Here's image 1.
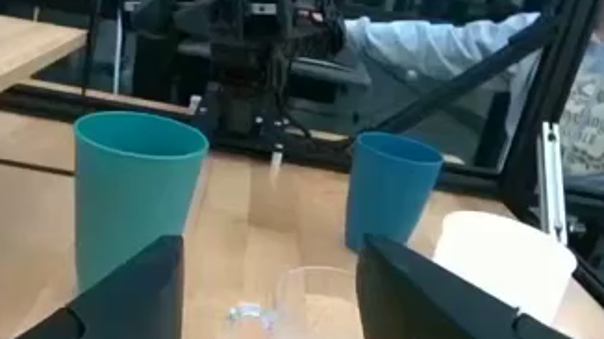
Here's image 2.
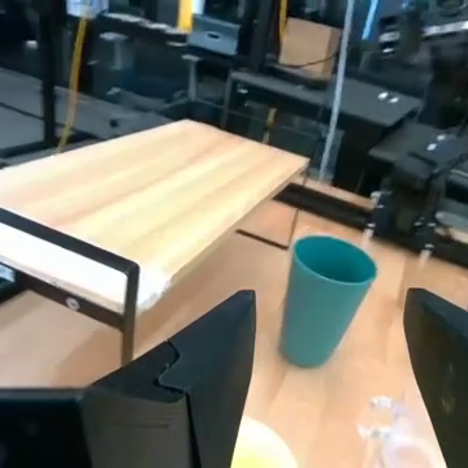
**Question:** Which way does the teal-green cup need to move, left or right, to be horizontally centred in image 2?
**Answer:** Left

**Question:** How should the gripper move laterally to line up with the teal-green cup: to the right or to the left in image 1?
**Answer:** Left

